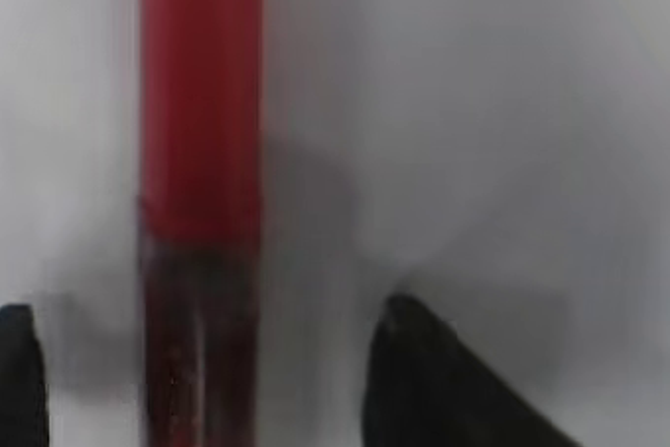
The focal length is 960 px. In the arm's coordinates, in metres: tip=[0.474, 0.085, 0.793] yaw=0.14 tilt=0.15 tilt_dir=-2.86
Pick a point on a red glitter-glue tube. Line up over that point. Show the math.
Red glitter-glue tube: pixel (201, 282)
Where the gripper would land: (200, 329)
Error right in the image ≈ 0.001 m
Error up in the image ≈ 0.015 m
Image right, in the arm's axes = (cos(yaw), sin(yaw)) = (cos(0.14), sin(0.14)) = (0.990, 0.140)
Image up, in the arm's axes = (-sin(yaw), cos(yaw)) = (-0.140, 0.990)
Move = error right × image right + error up × image up = 0.001 × (0.990, 0.140) + 0.015 × (-0.140, 0.990) = (-0.001, 0.015) m
Goal = tip + move = (0.474, 0.085) + (-0.001, 0.015) = (0.473, 0.100) m
Length of the move = √((-0.001)² + 0.015²) = 0.015 m
Already lined up (within 0.02 m)? 0.015 < 0.02, so yes
